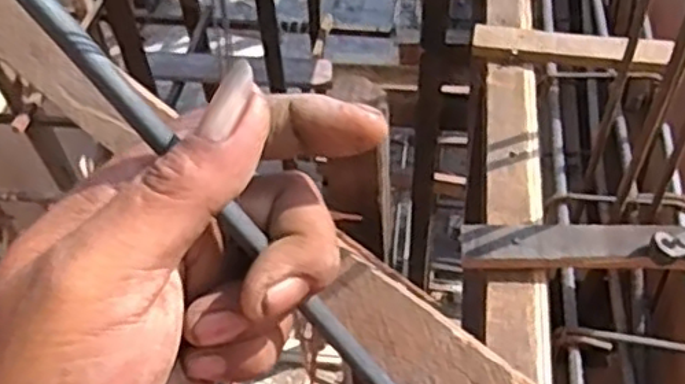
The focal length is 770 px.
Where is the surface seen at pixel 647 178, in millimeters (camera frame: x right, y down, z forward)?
(302, -13, 746)

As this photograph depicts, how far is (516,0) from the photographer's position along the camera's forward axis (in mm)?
917

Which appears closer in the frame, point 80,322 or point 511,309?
point 80,322

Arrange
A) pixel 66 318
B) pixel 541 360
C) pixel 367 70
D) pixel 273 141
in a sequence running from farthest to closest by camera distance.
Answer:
pixel 367 70 > pixel 541 360 > pixel 273 141 > pixel 66 318

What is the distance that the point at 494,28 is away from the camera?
0.860 m

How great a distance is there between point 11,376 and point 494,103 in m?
0.672

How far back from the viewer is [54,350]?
18.4cm

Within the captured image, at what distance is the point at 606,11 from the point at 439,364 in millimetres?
635

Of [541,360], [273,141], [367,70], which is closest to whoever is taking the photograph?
[273,141]

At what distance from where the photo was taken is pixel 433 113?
5.077 ft

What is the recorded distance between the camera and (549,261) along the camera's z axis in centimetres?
65.1

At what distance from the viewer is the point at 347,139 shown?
226 mm

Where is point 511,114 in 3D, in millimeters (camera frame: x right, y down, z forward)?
(175, -80, 790)

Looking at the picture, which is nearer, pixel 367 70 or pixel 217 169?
pixel 217 169

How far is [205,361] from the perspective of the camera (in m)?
0.246

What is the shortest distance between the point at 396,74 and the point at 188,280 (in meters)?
1.330

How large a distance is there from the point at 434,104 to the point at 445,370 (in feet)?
3.401

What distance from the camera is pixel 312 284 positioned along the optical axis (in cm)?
22.8

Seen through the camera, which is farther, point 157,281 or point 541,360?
point 541,360

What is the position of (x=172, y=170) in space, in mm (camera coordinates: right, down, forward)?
(-42, -5, 196)

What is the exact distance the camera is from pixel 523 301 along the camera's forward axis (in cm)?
65.2

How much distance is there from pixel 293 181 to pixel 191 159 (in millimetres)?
51

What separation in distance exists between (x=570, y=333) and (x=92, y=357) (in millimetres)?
560
